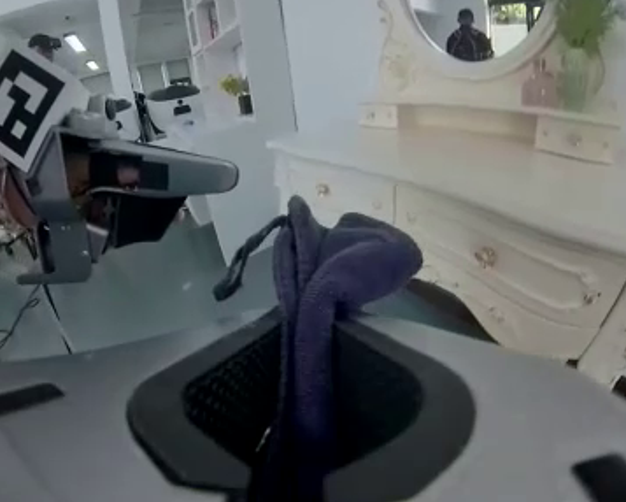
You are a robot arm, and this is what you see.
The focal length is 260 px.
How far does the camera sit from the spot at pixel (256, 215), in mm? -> 1491 mm
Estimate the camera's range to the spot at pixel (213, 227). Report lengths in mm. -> 1914 mm
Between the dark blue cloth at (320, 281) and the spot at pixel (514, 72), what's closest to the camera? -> the dark blue cloth at (320, 281)
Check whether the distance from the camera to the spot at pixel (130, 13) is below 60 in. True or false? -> false
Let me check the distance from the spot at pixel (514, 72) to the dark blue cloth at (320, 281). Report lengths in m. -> 0.738 m
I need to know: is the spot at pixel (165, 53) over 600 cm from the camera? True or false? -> false
